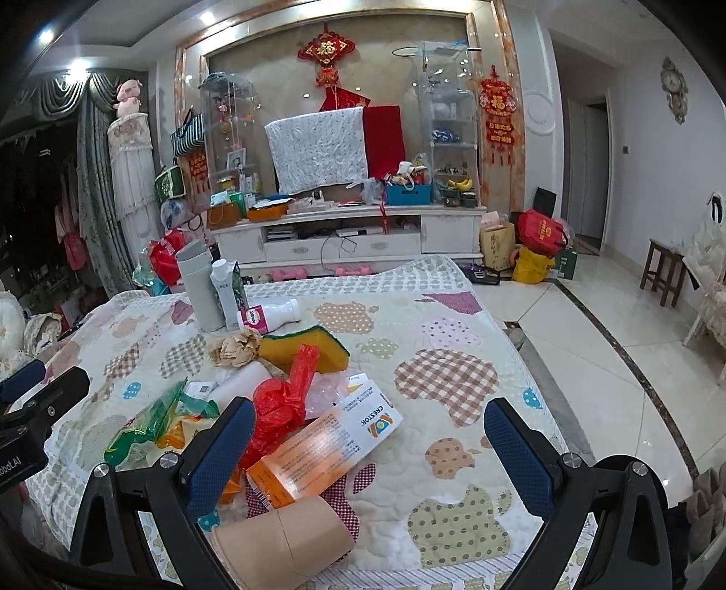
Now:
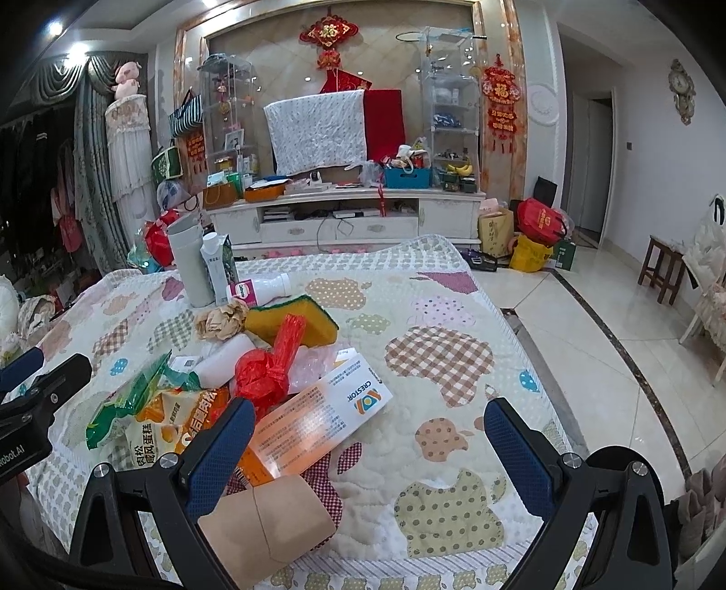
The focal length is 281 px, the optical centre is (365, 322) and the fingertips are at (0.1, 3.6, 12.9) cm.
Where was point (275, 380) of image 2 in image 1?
[292, 408]
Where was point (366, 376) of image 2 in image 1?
[378, 401]
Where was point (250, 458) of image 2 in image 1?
[271, 481]
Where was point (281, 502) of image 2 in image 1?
[302, 521]
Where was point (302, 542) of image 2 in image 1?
[323, 557]
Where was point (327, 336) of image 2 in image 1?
[339, 363]
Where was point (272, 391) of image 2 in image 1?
[291, 419]
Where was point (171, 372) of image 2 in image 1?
[188, 399]
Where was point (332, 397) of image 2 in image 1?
[347, 422]
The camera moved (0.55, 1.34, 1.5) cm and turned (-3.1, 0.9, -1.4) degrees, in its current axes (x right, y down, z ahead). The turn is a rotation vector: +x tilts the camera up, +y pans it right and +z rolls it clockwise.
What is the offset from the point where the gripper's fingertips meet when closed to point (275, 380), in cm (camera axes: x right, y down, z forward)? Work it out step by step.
Match in image 1: (292, 408)
Lens distortion: small
Without the rotation = (292, 408) rotated by (3.1, -0.9, 1.4) degrees = (287, 390)
Parallax in x = 287 - 275 = 12 px
Pixels from centre = 287 - 365 = -78 px
Depth = (focal length * move right - pixels from centre * move ahead) / parallax = (281 * 0.55 - (-78) * 1.5) / 12 = (154.55 - (-117)) / 12 = 271.55 / 12 = 22.6 cm
Right of the camera: about -7.7 cm
Down from the camera: about 4.9 cm
Offset = (right, down, depth) - fingertips = (-7.7, 4.9, 22.6) - (0.1, 3.6, 12.9) = (-7.8, 1.3, 9.7) cm
Between the fingers? no
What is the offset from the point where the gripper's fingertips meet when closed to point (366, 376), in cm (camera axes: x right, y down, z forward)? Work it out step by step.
Match in image 1: (378, 401)
Lens distortion: small
Without the rotation = (378, 401) rotated by (3.1, -0.9, 1.4) degrees = (372, 385)
Parallax in y = 385 - 376 = 9 px, too small to triangulate
Depth: about 26.5 cm
Right of the camera = (x - centre x) * depth / focal length = (366 - 365) * 26.5 / 281 = 0.1 cm
Down from the camera = (y - centre y) * depth / focal length = (376 - 322) * 26.5 / 281 = 5.1 cm
Offset = (right, down, depth) - fingertips = (0.1, 5.1, 26.5) - (0.1, 3.6, 12.9) = (0.0, 1.5, 13.6) cm
Between the fingers? no
